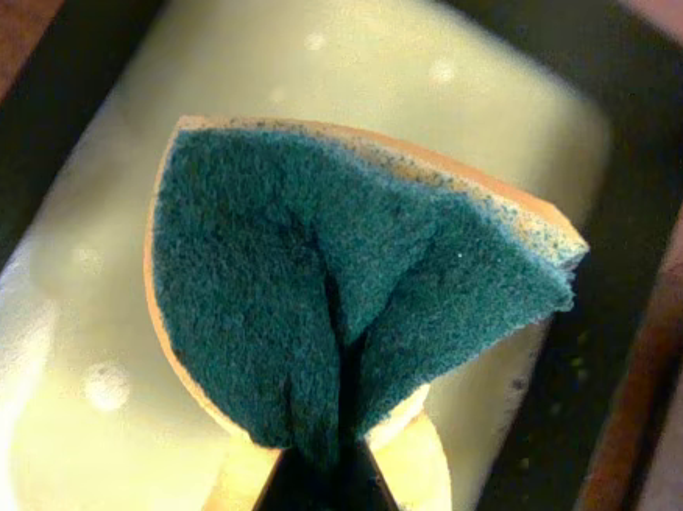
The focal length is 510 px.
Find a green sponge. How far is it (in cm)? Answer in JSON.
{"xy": [345, 273], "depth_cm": 8.6}
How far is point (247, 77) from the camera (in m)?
0.176
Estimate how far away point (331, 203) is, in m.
0.087
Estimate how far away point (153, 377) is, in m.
0.162
